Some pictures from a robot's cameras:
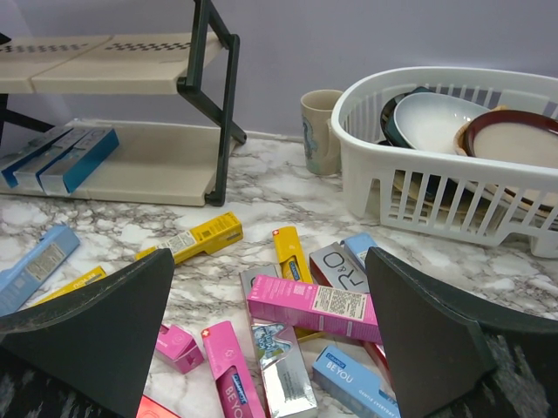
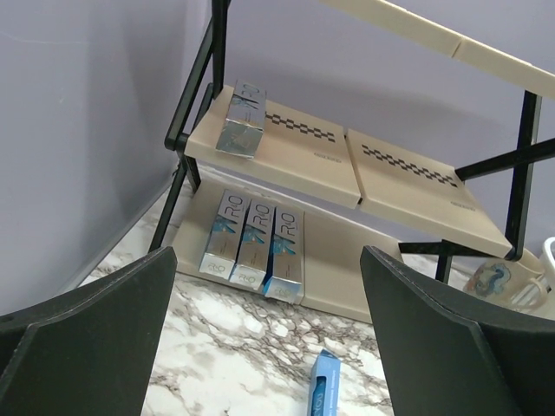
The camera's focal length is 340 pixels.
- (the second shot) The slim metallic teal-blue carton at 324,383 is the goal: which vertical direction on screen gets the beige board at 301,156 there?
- Down
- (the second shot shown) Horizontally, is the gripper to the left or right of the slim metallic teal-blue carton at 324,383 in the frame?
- Left
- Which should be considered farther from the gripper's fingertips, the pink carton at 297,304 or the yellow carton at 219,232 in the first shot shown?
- The yellow carton
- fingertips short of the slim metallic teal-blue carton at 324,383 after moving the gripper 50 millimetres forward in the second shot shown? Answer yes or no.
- No
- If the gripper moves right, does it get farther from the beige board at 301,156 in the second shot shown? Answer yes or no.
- No
